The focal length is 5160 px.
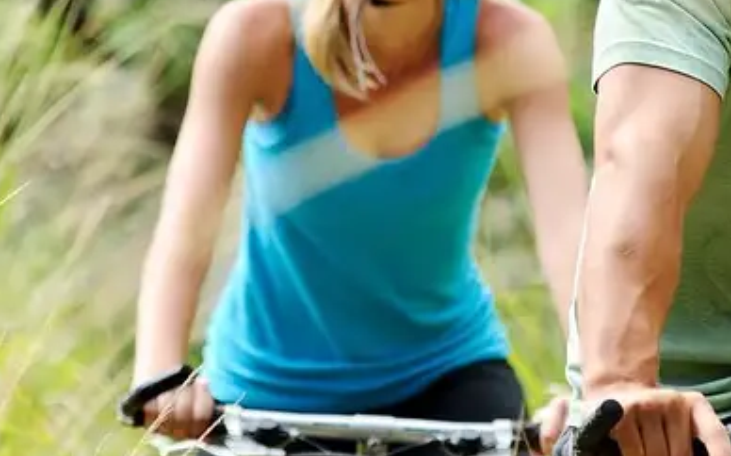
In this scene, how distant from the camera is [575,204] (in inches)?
322

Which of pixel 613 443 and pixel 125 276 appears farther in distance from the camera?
pixel 125 276

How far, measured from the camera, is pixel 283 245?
8.56 m

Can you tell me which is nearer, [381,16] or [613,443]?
[613,443]

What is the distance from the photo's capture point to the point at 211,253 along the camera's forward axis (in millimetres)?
8325

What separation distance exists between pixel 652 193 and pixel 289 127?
8.65 ft

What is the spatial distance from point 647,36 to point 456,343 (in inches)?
104

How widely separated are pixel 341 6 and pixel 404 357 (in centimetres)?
61

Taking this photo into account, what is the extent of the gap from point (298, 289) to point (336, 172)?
0.26 meters

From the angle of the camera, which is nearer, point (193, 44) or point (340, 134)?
point (340, 134)

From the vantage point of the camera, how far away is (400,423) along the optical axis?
729cm

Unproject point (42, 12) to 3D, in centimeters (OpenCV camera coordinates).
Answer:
(-108, -72, 1728)

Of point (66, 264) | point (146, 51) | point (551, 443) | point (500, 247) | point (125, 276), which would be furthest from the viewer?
point (146, 51)

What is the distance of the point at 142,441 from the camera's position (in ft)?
22.5

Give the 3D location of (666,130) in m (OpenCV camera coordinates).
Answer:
(0.35, -0.11, 5.92)

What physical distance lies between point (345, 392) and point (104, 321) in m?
3.24

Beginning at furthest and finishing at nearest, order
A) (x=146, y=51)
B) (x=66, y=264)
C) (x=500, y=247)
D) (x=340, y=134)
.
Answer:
1. (x=146, y=51)
2. (x=500, y=247)
3. (x=66, y=264)
4. (x=340, y=134)

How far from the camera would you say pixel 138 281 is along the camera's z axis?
38.9ft

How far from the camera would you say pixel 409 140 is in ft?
27.8

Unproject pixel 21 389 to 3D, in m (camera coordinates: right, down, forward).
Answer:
(-0.64, 0.30, 9.68)

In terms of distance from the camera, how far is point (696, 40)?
6.01 meters

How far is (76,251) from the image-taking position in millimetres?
10031

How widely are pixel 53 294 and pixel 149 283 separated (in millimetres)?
2280
